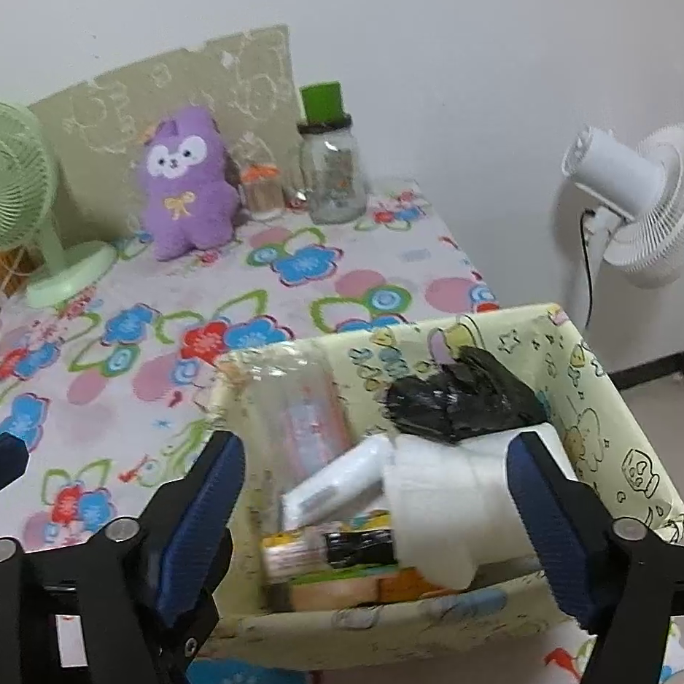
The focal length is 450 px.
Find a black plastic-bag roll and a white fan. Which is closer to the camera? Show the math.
Black plastic-bag roll: pixel (472, 397), depth ≈ 21.6 cm
White fan: pixel (663, 192), depth ≈ 56.8 cm
Comparison: 21.6 < 56.8
Closer: black plastic-bag roll
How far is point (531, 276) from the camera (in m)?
0.880
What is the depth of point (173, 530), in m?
0.074
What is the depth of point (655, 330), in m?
1.078
